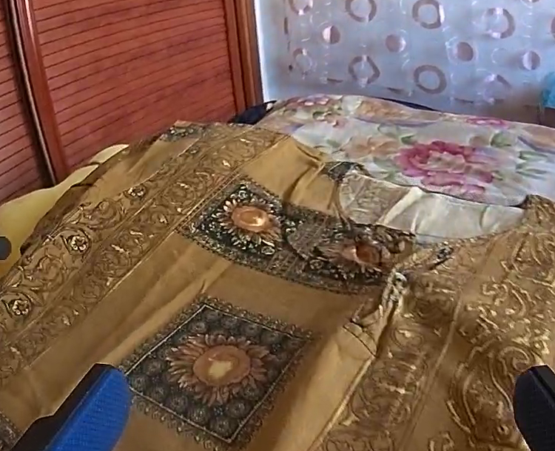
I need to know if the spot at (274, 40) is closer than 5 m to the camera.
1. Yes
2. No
1. Yes
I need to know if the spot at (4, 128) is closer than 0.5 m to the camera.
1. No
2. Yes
1. No
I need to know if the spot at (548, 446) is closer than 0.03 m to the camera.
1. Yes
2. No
2. No
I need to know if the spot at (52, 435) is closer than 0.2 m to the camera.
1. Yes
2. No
1. Yes
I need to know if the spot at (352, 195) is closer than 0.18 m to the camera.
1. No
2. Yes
1. No
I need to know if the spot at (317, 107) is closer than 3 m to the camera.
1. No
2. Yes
2. Yes
